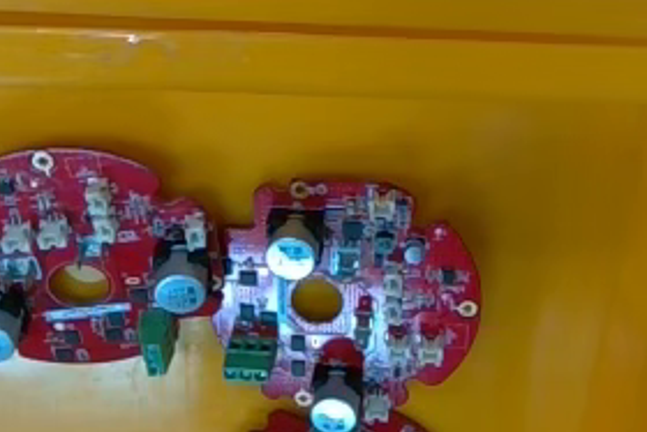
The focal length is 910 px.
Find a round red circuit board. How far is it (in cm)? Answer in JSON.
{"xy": [398, 301], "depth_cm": 29.6}
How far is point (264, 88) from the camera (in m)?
0.21
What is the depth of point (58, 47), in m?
0.20
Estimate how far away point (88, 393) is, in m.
0.32
